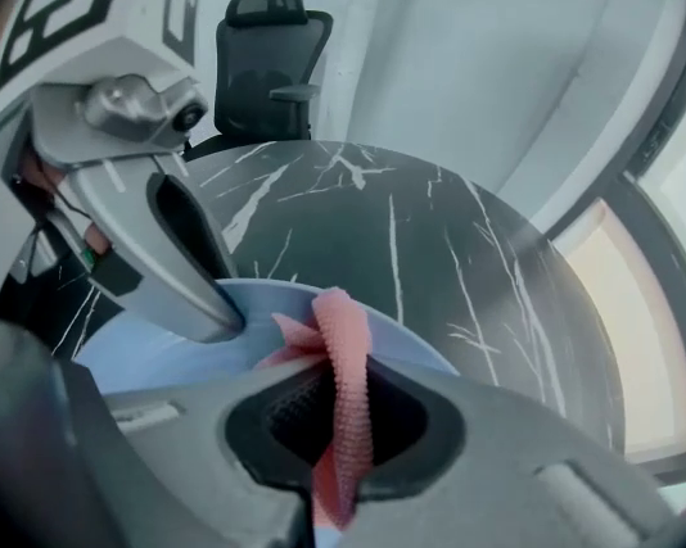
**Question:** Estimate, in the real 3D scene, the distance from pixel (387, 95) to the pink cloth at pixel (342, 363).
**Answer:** 33.4 in

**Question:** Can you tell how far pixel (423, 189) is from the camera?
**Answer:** 9.5 in

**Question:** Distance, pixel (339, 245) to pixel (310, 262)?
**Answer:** 1.2 in

